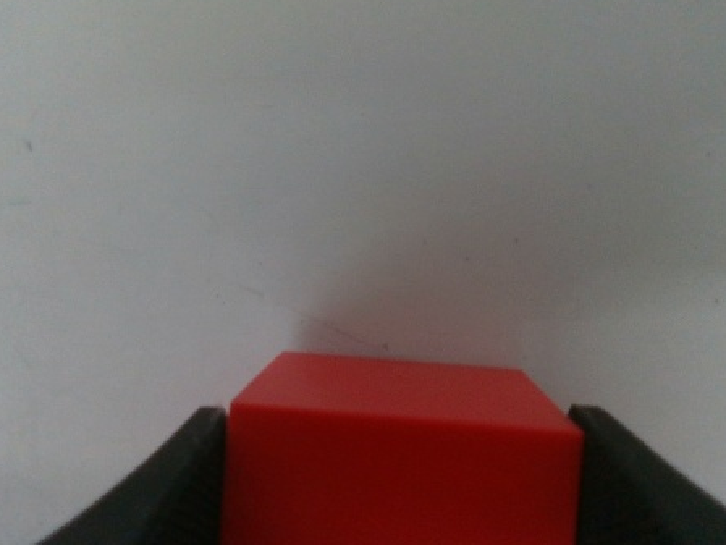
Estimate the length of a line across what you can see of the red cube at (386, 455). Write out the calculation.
Real span ≈ 5.2 cm
Edges: (227, 455), (581, 455)
Apparent span = 581 - 227 = 354 px
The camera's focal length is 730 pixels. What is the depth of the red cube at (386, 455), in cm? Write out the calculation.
Distance from the camera = focal length × real span / apparent span = 730 × 5.2 / 354 = 10.7 cm
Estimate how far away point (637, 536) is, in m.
0.089
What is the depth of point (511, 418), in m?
0.115
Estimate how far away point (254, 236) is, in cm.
15.6
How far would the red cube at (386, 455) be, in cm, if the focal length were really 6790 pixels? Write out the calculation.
Distance from the camera = focal length × real span / apparent span = 6790 × 5.2 / 354 = 99.7 cm
